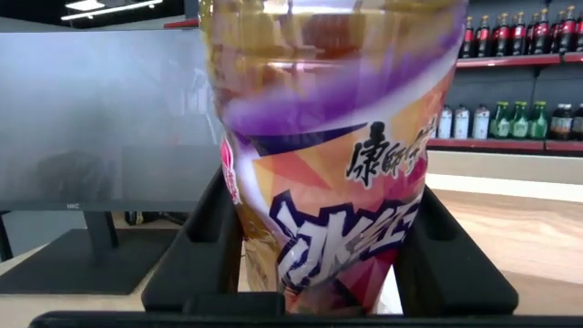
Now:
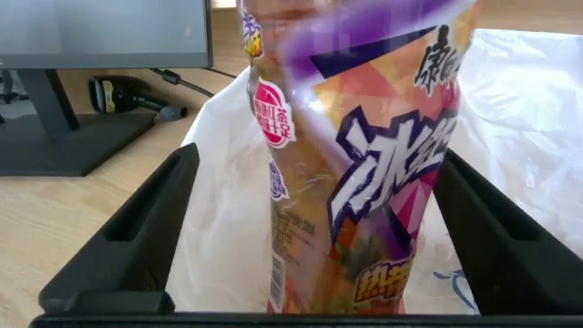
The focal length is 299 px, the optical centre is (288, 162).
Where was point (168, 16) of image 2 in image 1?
[199, 177]
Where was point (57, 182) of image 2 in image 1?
[108, 301]
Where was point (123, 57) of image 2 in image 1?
[164, 203]
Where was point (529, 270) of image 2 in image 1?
on the gripper
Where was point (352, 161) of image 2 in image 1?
moved
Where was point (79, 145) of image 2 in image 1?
[121, 264]
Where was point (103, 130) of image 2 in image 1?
[138, 248]
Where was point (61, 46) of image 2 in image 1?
[120, 194]
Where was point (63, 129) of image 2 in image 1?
[106, 247]
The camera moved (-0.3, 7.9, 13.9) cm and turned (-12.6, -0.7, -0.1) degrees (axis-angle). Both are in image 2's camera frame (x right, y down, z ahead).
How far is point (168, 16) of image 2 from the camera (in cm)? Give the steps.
In image 1: (199, 177)
Lens distortion: small
Without the rotation = (199, 177) rotated by (12.6, 0.7, 0.1) degrees = (202, 111)
Shift in y = 111 − 16 = 95 px
Pixels from centre = 111 − 162 = -51 px
Depth = (focal length × move down − pixels from centre × move ahead) / shift = (299 × 7.9 − (-51) × 13.9) / 95 = (2362.1 − (-708.9)) / 95 = 3071 / 95 = 32.3 cm
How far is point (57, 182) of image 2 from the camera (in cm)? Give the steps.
In image 1: (108, 301)
Lens distortion: small
Without the rotation = (108, 301) rotated by (12.6, 0.7, 0.1) degrees = (125, 226)
Shift in x = 125 − 57 = 68 px
Pixels from centre = 125 − 288 = -163 px
Depth = (focal length × move right − pixels from centre × move ahead) / shift = (299 × (-0.3) − (-163) × 13.9) / 68 = (-89.7 − (-2265.7)) / 68 = 2176 / 68 = 32.0 cm
